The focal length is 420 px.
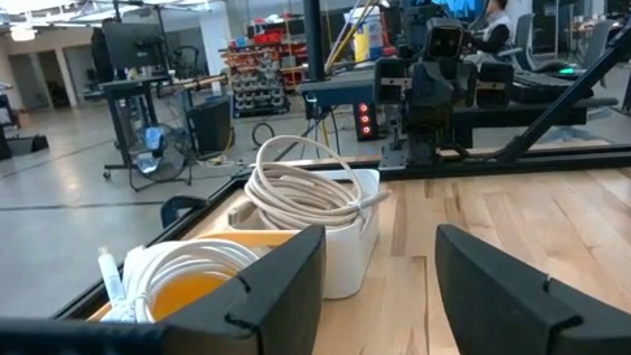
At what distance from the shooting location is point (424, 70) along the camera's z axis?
0.548 metres

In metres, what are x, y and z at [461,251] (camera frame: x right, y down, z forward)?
(0.030, 0.015, 0.087)

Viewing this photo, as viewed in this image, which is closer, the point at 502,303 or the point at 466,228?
the point at 502,303

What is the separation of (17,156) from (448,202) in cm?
493.7

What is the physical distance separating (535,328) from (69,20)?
5.316m

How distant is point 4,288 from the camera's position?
6.900 feet

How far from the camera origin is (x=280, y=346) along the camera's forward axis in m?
0.069

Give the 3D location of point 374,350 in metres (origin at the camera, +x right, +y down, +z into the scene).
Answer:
(0.045, 0.131, 0.320)

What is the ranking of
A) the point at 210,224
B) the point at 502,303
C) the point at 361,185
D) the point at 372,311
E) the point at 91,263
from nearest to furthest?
1. the point at 502,303
2. the point at 372,311
3. the point at 361,185
4. the point at 210,224
5. the point at 91,263

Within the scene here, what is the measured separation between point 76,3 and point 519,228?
16.854 feet

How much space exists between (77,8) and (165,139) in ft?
7.283

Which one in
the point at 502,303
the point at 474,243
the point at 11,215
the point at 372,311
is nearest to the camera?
the point at 502,303

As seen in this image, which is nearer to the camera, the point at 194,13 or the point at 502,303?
the point at 502,303

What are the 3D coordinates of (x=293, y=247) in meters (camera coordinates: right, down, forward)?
(-0.005, 0.015, 0.090)

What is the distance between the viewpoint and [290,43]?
4080 millimetres

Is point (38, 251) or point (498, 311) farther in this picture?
point (38, 251)

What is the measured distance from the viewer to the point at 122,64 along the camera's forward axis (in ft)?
10.591

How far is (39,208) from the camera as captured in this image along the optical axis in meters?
3.028

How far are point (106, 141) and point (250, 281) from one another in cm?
463.8

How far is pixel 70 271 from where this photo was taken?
214.7 cm

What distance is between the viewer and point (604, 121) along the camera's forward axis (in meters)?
0.689

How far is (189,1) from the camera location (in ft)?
13.867

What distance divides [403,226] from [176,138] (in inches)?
125.55
